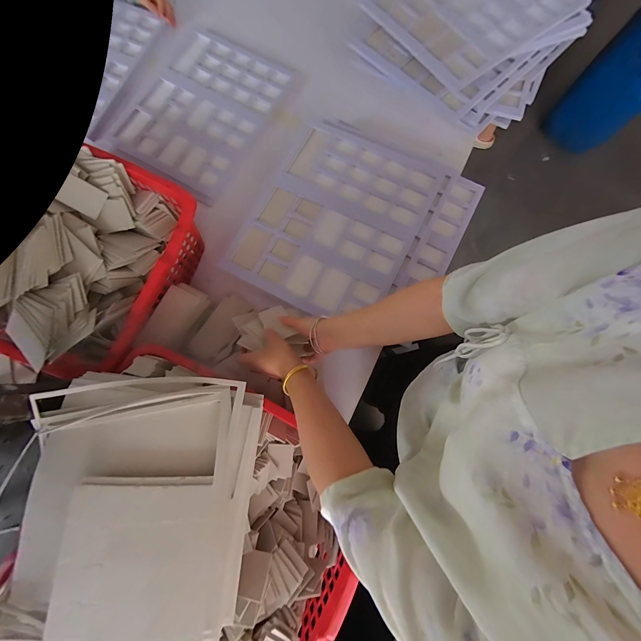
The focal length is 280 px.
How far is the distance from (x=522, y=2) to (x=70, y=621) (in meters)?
1.371

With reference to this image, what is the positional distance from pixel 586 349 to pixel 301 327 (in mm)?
387

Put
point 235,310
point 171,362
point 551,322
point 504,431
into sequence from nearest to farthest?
point 504,431 < point 551,322 < point 171,362 < point 235,310

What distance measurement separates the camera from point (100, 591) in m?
0.302

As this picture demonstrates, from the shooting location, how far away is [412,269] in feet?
2.022

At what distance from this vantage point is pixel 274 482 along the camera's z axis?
488mm

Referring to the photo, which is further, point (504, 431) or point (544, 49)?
point (544, 49)

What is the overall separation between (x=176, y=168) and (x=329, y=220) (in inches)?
16.34

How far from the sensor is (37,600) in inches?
13.68

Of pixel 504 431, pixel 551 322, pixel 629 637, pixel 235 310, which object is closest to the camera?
pixel 629 637

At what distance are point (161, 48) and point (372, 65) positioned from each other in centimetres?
58.4

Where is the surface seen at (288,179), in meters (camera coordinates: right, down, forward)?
(-0.073, -0.319, 0.635)

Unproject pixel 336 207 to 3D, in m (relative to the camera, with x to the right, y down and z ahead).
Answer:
(0.035, -0.253, 0.627)

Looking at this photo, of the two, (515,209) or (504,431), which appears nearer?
(504,431)

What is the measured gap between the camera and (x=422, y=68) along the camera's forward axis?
25.78 inches

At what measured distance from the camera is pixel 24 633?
31.6cm

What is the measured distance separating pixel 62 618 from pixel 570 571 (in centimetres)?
46.9

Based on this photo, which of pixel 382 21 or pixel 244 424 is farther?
pixel 382 21

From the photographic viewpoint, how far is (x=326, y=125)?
0.660m

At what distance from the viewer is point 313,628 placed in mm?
400

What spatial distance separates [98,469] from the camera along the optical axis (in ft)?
1.129

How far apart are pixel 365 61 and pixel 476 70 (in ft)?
0.866

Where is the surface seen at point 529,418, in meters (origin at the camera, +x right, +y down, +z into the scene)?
(0.143, 0.067, 0.192)
